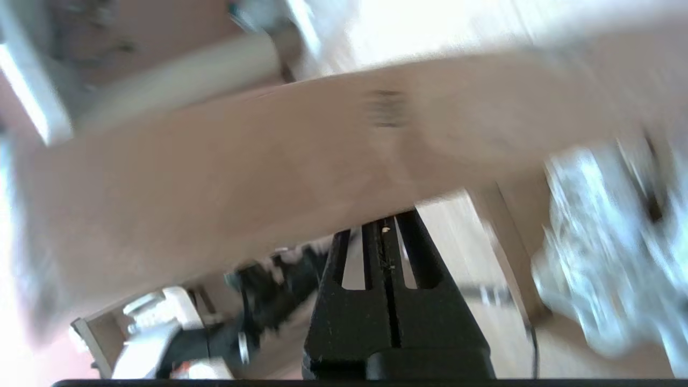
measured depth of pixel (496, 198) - 0.51 m
